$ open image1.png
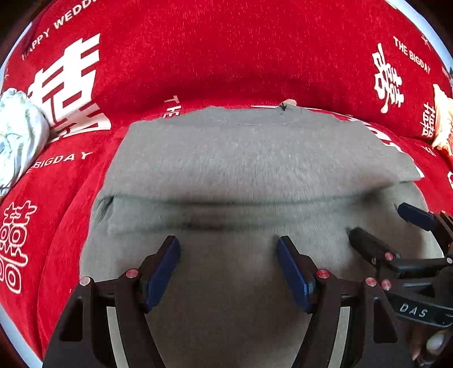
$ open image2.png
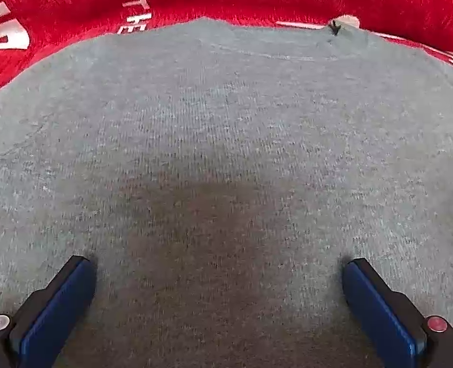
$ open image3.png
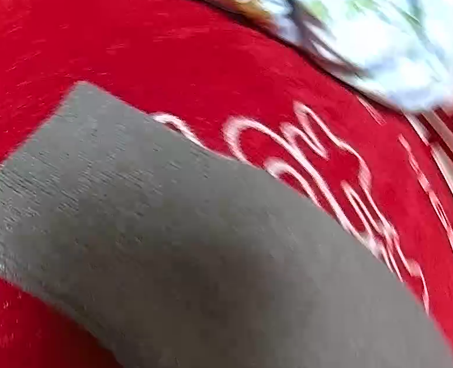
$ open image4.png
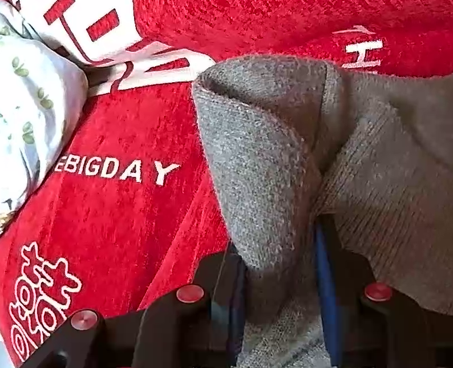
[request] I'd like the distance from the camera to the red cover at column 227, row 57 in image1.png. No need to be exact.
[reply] 10 inches
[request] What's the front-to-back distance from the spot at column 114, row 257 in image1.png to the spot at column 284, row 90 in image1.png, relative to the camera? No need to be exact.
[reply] 8 inches
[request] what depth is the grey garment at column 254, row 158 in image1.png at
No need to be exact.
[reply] 7 inches
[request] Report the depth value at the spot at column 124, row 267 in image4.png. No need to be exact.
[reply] 13 inches
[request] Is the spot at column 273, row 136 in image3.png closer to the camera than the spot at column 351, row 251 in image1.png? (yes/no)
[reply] No
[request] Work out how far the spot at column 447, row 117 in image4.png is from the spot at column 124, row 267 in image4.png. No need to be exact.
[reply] 11 inches
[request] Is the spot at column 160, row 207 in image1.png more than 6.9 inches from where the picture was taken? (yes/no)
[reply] No
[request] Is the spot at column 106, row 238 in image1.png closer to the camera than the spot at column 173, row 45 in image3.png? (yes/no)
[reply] Yes
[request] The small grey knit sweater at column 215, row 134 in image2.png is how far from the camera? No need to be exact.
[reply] 6 inches
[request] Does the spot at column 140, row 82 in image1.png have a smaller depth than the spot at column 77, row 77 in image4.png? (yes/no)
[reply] Yes
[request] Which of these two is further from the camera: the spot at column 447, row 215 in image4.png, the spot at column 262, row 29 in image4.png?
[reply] The spot at column 262, row 29 in image4.png
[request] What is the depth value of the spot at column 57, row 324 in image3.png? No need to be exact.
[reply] 3 inches
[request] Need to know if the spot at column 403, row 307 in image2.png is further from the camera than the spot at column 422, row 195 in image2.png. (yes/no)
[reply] No
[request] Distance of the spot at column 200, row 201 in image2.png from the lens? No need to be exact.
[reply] 5 inches
